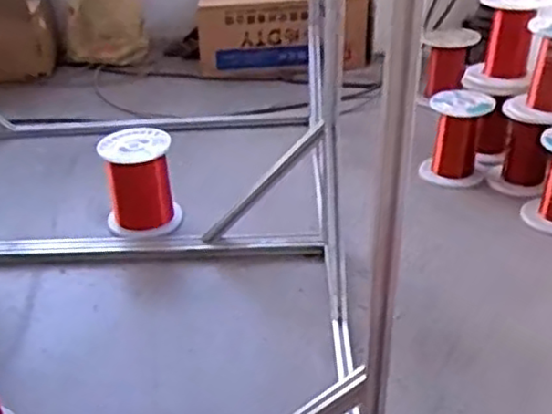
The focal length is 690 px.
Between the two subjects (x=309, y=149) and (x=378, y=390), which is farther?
(x=309, y=149)

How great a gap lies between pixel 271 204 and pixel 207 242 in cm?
19.3

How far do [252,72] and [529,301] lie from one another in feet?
5.241

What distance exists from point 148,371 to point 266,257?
433mm

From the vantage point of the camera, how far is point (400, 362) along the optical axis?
4.565 ft

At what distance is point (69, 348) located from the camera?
1.499 meters

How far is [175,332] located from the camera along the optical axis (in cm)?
155.0

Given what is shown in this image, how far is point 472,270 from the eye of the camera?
1672 millimetres

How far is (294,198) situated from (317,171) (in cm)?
8.8

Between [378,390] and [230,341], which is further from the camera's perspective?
[230,341]

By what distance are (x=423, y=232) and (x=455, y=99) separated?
0.399 metres

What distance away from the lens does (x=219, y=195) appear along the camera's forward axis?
1956 millimetres

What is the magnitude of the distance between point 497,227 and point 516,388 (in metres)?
0.562

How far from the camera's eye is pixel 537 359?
1.399 metres

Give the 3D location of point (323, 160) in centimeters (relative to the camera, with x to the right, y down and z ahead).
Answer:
(10.5, -10.3, 163.7)

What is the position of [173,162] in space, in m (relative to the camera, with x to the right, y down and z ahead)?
(-0.308, -0.126, 2.047)

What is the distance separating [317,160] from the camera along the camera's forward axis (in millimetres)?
1663

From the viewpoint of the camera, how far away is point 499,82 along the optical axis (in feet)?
6.847

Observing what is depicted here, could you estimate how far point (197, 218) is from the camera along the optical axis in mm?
1899

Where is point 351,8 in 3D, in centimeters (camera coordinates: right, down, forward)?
(14.9, -40.1, 149.2)
